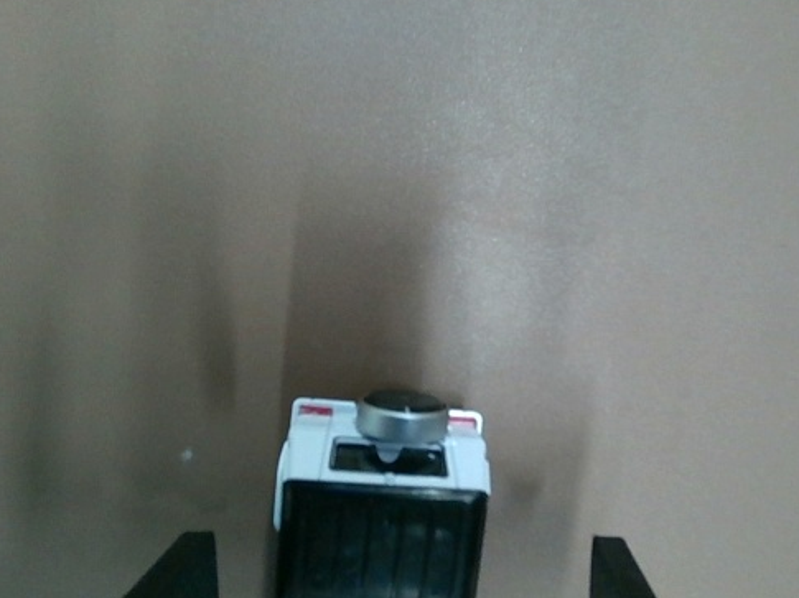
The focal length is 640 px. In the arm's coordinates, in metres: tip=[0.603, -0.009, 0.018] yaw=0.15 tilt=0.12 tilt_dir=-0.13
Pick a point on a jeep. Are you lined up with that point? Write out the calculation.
Jeep: pixel (381, 580)
Spot straight below the gripper: (410, 552)
Gap right in the image ≈ -0.007 m
Gap up in the image ≈ 0.011 m, ignoring height (the point only appears below the landing spot because of the viewpoint)
Image right, in the arm's axes = (cos(yaw), sin(yaw)) = (cos(0.15), sin(0.15)) = (0.989, 0.149)
Image up, in the arm's axes = (-sin(yaw), cos(yaw)) = (-0.149, 0.989)
Move = gap right · image right + gap up · image up = -0.007 · (0.989, 0.149) + 0.011 · (-0.149, 0.989) = (-0.009, 0.010) m
New position = tip + move = (0.603, -0.009) + (-0.009, 0.010) = (0.594, 0.001) m
Distance to move = √((-0.009)² + 0.010²) = 0.013 m
Lined up (within 0.02 m)? 0.013 < 0.02, so yes
